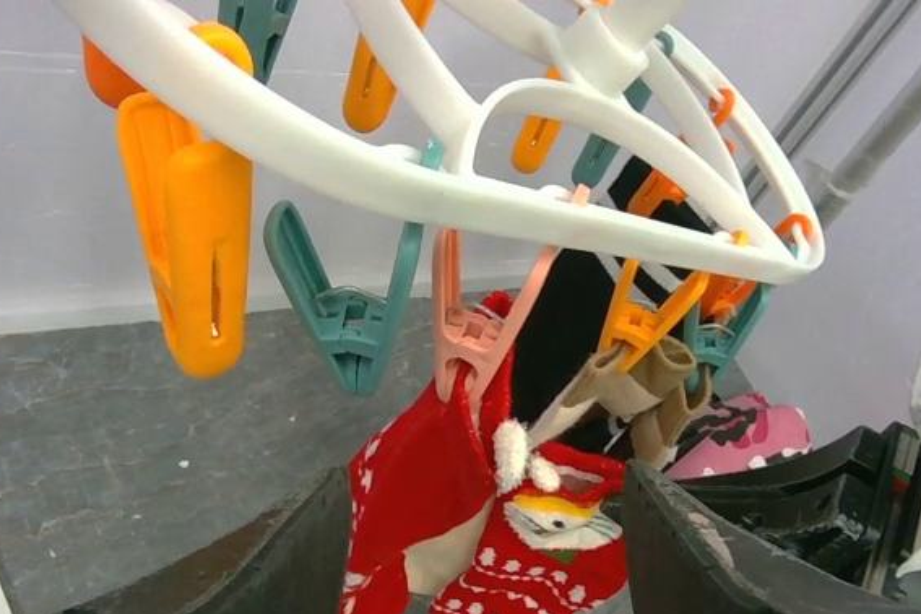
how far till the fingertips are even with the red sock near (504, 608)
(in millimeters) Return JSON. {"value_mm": 88}
